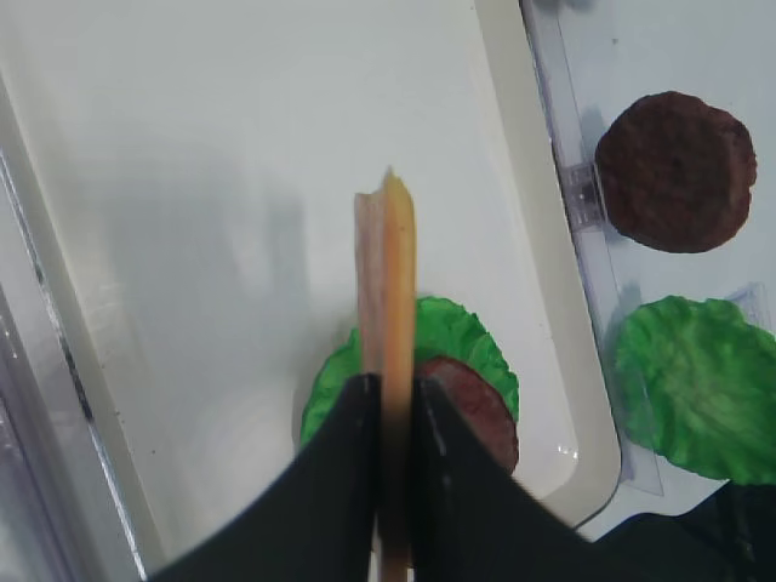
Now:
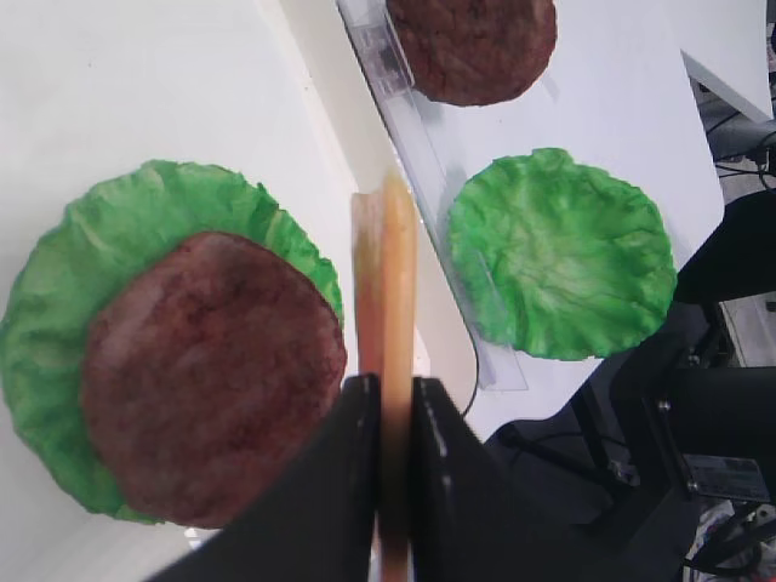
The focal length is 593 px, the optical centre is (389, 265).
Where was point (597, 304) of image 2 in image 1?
[743, 440]
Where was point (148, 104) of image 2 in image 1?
hidden
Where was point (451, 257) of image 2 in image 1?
[614, 367]
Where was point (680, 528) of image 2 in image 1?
out of view
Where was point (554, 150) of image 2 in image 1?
[727, 304]
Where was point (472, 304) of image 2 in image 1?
[625, 412]
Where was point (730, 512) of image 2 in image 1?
out of view
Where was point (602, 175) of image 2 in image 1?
[768, 338]
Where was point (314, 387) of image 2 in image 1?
hidden
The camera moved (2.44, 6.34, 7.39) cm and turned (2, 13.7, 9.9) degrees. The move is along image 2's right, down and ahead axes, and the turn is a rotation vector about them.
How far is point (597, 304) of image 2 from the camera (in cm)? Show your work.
Match in image 1: (743, 440)
Lens distortion: small
Without the rotation = (743, 440) rotated by (-2, -13.7, -9.9) degrees = (597, 397)
Parallax in y = 397 - 304 = 93 px
Pixels from centre = 397 - 265 = 132 px
Depth = (focal length * move down - pixels from centre * move ahead) / parallax = (593 * 6.34 - 132 * 7.39) / 93 = (3759.62 - 975.48) / 93 = 2784.14 / 93 = 29.9 cm
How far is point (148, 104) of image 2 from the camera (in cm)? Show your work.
Match in image 1: hidden, so can't triangulate
Depth by eye ~ 22.6 cm
